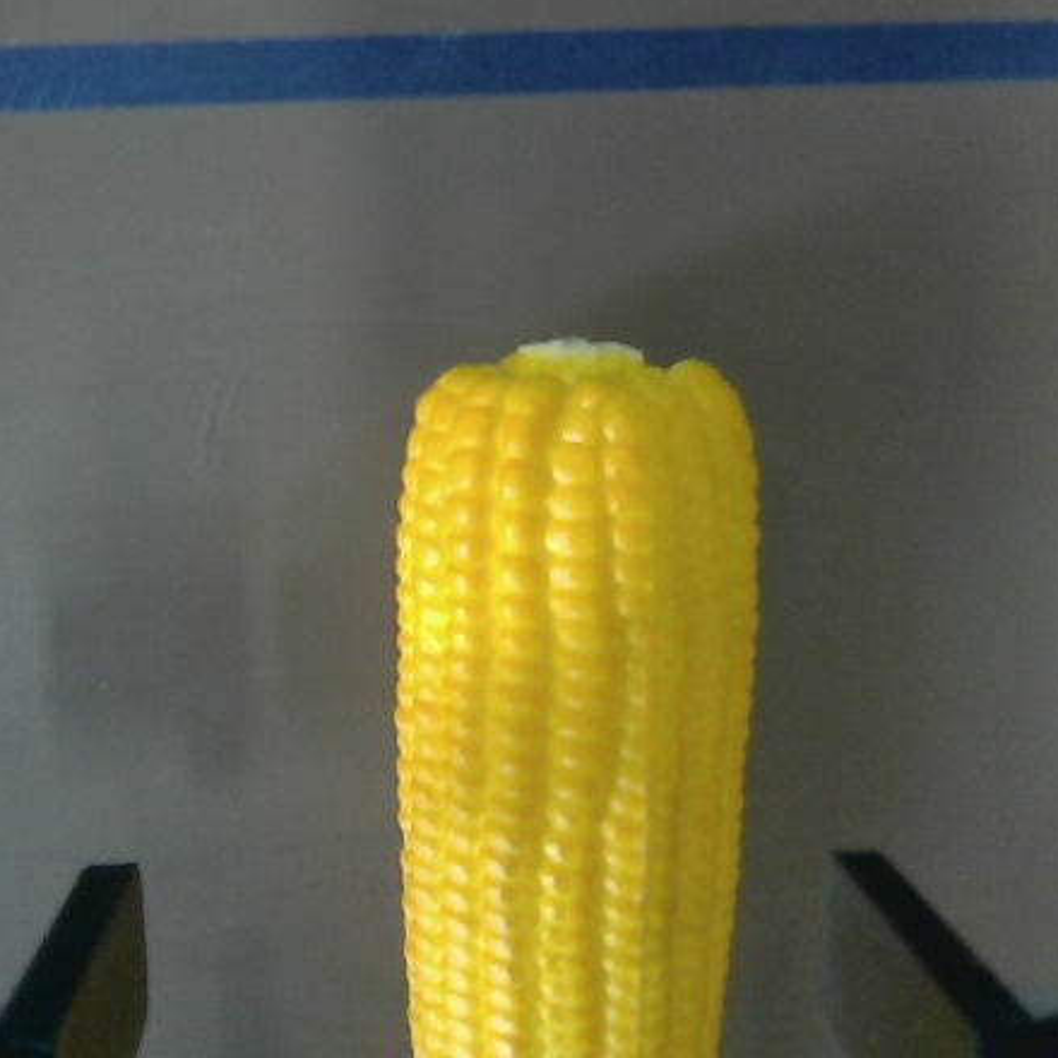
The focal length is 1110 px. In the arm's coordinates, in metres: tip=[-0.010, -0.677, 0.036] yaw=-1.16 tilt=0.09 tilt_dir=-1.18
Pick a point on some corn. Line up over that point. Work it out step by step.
Corn: at (580, 539)
Spot straight below the gripper: (472, 883)
Error right in the image ~ 0.012 m
Error up in the image ~ 0.052 m
Image right, in the arm's axes = (cos(yaw), sin(yaw)) = (cos(-1.16), sin(-1.16)) = (0.399, -0.917)
Image up, in the arm's axes = (-sin(yaw), cos(yaw)) = (0.917, 0.399)
Move = error right * image right + error up * image up = 0.012 * (0.399, -0.917) + 0.052 * (0.917, 0.399) = (0.052, 0.010) m
Target = tip + move = (-0.010, -0.677) + (0.052, 0.010) = (0.042, -0.667) m
Distance to move = sqrt(0.052**2 + 0.010**2) = 0.053 m
Lined up already (within 0.02 m)? 0.053 >= 0.02, so no
